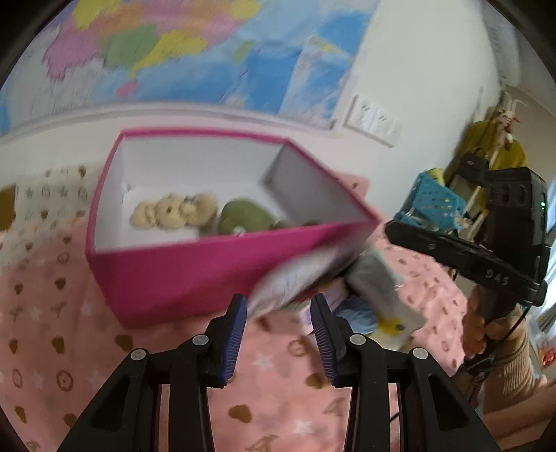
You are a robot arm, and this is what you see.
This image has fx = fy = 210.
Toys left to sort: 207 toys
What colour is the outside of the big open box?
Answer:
Bright pink
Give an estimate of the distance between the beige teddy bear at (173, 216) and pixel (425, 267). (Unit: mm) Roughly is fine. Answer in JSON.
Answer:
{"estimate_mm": 504}
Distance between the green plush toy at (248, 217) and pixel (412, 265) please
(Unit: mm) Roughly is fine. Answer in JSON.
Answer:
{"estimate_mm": 370}
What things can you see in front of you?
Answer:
I can see an open box with soft items inside, a pile of mixed items beside it, a patterned cloth, a wall map, a white power strip and another black gripper held by a hand.
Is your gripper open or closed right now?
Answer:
My gripper is open, with its dark fingers spread apart.
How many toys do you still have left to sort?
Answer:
I have 207 toys left to sort.
